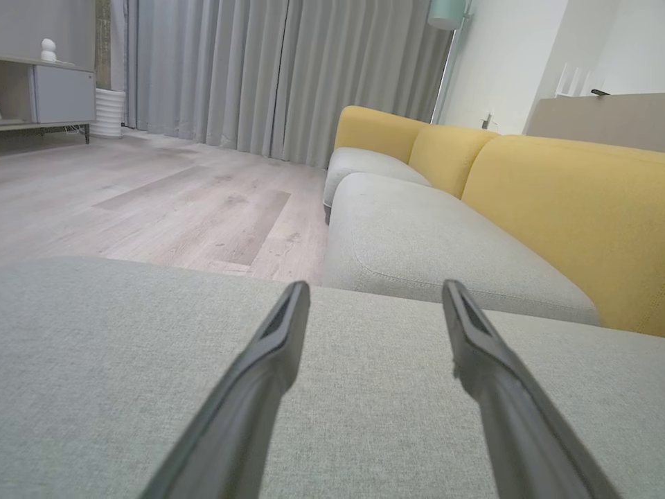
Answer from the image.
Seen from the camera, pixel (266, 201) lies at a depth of 206.5 cm.
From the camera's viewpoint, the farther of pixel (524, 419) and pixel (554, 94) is pixel (554, 94).
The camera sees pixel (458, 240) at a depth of 75.3 cm.
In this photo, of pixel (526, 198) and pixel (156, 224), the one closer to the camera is pixel (526, 198).
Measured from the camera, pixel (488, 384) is 7.0 cm away.
